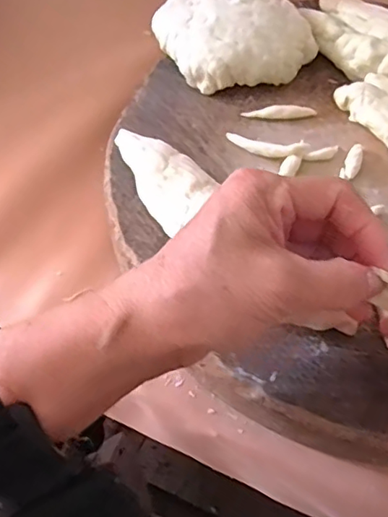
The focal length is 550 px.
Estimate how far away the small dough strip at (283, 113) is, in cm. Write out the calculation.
Opposite edges: (241, 112), (316, 112)
Real size ≈ 5.2 cm
Size in the image = 316 − 241 = 75 px
Distance = focal length × real size / size in the image = 550 × 5.2 / 75 = 38.1 cm
